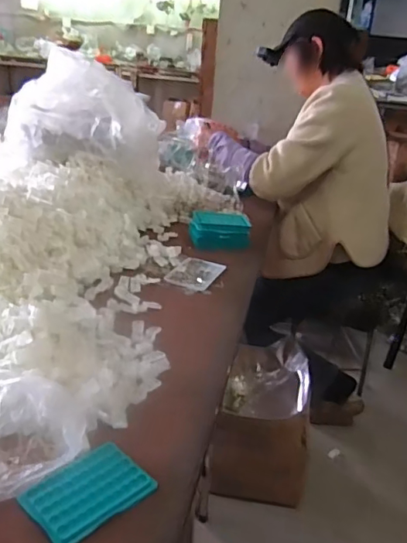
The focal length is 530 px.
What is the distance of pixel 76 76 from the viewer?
1240 millimetres

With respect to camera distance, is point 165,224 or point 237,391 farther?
point 237,391

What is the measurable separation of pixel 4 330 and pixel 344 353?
1.53 metres

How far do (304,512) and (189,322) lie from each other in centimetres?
88.9

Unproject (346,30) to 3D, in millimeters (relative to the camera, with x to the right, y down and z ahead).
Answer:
(425, -719, 1578)

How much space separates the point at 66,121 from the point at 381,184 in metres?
0.90

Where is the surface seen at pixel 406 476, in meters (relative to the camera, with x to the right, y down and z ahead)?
(0.783, 0.789, 2.038)

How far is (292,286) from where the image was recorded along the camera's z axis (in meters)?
1.76

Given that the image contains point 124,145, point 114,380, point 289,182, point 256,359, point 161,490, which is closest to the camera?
point 161,490

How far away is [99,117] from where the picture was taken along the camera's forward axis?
4.311 feet

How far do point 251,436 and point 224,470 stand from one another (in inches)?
4.20

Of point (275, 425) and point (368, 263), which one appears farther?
point (368, 263)

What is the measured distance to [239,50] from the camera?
210.7 centimetres

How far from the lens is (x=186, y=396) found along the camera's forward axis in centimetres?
74.1

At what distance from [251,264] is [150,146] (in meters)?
0.48

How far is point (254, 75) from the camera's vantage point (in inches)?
83.31

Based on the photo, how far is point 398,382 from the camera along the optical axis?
223.0cm

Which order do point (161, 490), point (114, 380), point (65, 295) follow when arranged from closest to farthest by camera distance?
point (161, 490)
point (114, 380)
point (65, 295)

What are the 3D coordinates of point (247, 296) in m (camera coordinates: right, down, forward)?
(0.089, 0.050, 1.052)

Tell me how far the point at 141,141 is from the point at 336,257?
67.8cm

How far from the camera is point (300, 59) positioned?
1611 millimetres

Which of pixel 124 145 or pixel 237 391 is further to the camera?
pixel 237 391

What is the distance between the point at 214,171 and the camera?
5.244 ft
